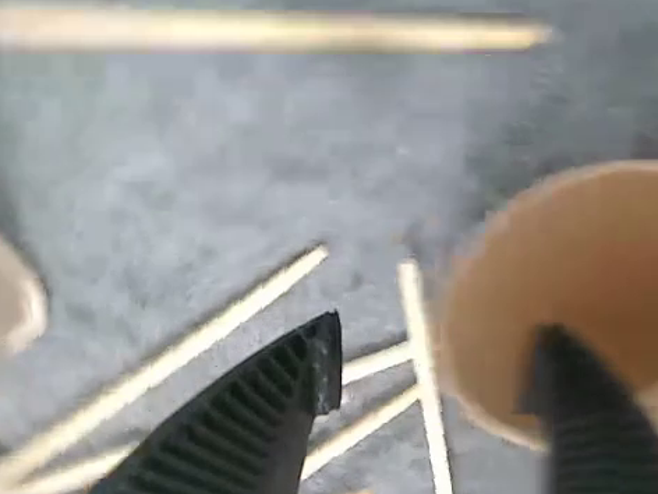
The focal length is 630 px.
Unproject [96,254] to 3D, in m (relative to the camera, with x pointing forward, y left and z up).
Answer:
(0.193, 0.068, -0.002)

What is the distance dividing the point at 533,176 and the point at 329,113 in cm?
5.7

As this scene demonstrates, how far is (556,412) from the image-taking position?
0.325 feet

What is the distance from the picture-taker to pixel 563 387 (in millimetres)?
105

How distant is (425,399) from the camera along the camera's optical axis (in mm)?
202

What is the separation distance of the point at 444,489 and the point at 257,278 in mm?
101

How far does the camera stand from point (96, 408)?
0.219m

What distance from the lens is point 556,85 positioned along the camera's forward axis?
0.507 feet

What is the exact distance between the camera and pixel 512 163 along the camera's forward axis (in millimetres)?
165

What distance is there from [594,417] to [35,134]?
0.513 ft

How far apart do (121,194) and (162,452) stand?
0.347 feet

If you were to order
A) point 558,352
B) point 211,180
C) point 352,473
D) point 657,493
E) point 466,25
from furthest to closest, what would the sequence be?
point 352,473
point 211,180
point 466,25
point 558,352
point 657,493

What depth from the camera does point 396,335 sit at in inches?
7.64

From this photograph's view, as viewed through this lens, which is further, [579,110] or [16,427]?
[16,427]

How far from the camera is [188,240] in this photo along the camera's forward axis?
0.187 m

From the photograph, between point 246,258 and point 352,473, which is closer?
point 246,258

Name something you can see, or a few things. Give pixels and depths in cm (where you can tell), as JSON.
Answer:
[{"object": "paper cup", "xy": [625, 304]}, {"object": "loose stick", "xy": [423, 357], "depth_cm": 19.6}]

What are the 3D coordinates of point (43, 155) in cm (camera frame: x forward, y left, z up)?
(18.0, 7.8, 2.5)
